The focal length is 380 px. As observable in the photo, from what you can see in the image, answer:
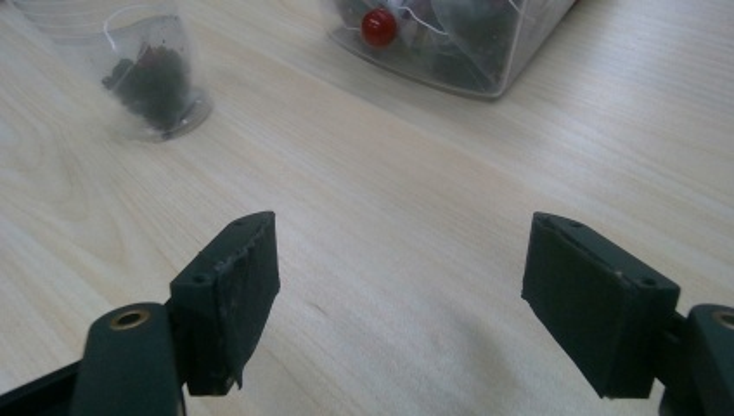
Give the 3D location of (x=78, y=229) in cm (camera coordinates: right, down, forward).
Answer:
(-11.5, 0.9, 14.9)

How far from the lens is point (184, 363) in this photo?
0.213 ft

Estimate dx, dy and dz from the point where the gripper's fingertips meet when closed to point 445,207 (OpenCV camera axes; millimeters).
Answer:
(24, -7, 41)

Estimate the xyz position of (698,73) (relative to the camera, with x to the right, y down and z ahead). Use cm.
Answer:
(18.5, -7.4, 20.8)

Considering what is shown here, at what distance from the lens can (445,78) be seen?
19.0cm

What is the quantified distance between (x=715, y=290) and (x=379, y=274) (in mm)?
118

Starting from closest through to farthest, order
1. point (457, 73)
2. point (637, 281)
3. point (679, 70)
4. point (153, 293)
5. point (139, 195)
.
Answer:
point (637, 281) < point (153, 293) < point (139, 195) < point (457, 73) < point (679, 70)

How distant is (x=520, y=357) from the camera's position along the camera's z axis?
0.118 m

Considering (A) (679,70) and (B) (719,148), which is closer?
(B) (719,148)

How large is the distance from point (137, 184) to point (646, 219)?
8.36 inches

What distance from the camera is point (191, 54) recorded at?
17.1 cm

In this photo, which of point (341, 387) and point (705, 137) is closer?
point (341, 387)

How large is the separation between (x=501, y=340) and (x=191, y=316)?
97 millimetres

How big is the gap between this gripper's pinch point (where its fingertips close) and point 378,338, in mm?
38

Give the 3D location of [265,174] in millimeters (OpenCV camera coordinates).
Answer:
(-44, -15, 166)

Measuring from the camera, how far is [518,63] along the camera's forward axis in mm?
184

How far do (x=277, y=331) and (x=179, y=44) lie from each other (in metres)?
0.128

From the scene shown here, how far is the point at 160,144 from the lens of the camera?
17.8 centimetres

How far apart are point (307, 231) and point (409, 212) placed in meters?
0.041

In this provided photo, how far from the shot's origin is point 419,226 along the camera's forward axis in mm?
148

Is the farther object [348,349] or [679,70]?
[679,70]

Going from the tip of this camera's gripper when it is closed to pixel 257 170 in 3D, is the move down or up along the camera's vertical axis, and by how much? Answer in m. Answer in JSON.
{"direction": "up", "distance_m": 0.023}

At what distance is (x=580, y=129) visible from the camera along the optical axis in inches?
7.12

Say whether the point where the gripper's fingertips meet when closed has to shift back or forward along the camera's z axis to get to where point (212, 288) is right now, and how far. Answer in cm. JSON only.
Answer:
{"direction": "back", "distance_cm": 5.0}

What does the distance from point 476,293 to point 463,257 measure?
0.015m

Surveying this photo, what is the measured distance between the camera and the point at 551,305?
83 millimetres

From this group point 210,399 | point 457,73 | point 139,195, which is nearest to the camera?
point 210,399
